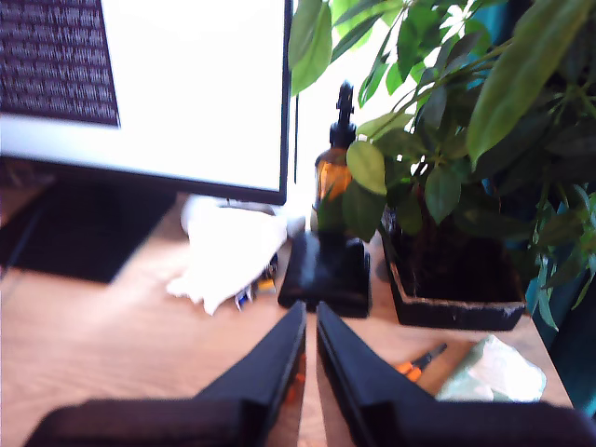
What's the distance to the spot at [548, 240] from the camera position?
=> About 34.0 centimetres.
How far back from the lens is the spot at [337, 413]?
=> About 9.2 centimetres.
Am I right that the spot at [578, 339] is closer to the camera than the spot at [402, 209], or not?
=> No.
What's the z-distance of the spot at [139, 396] from the camera?
=> About 36.2 centimetres.
